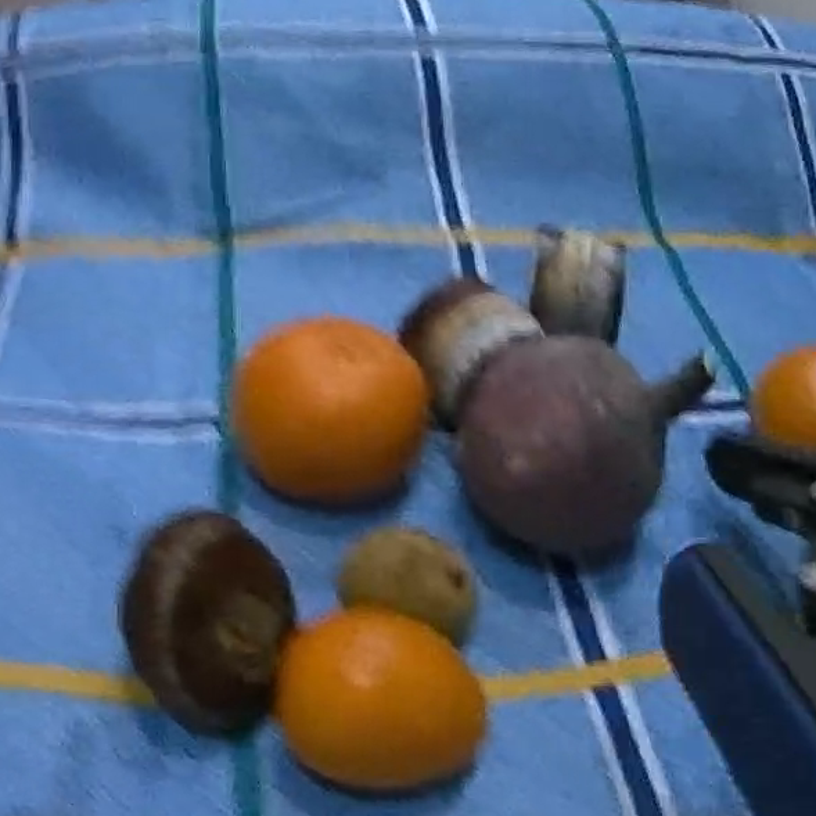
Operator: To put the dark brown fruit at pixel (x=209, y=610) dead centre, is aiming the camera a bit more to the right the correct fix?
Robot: no
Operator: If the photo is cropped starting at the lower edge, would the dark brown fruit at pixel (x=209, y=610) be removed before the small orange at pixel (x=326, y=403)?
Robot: yes
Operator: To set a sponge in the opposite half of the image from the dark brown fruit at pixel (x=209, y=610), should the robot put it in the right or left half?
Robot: right
